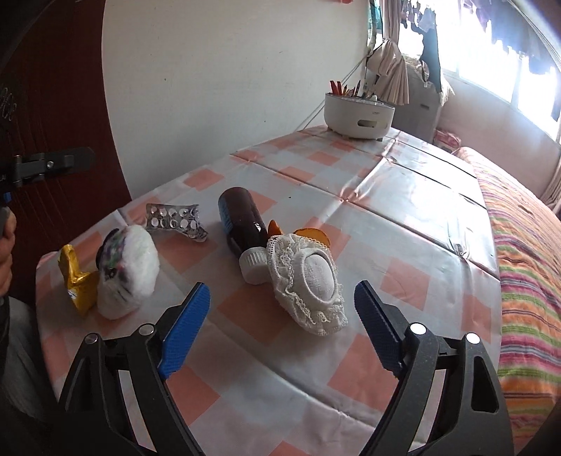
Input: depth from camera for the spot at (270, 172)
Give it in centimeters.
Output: about 37.0 cm
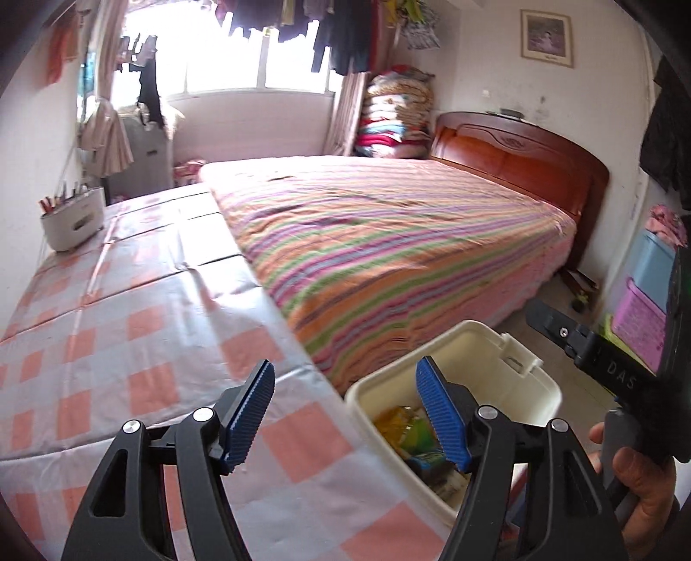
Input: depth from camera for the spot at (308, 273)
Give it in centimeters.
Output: about 37.9 cm
